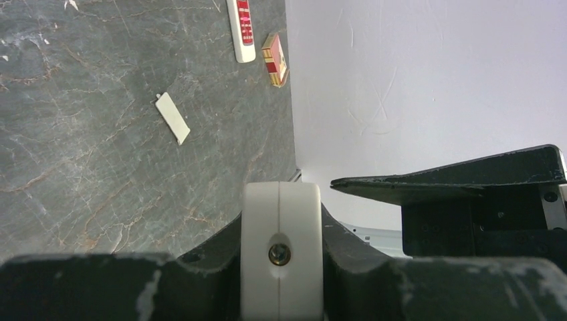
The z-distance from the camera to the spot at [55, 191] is 0.220 metres.
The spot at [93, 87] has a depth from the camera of 0.248 metres.
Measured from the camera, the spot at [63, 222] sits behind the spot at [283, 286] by 0.153 metres.
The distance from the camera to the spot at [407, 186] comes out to 0.171 metres.
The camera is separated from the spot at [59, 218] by 0.223 metres.
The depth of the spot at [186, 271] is 0.034 metres.
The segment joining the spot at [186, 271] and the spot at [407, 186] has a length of 0.161 metres.
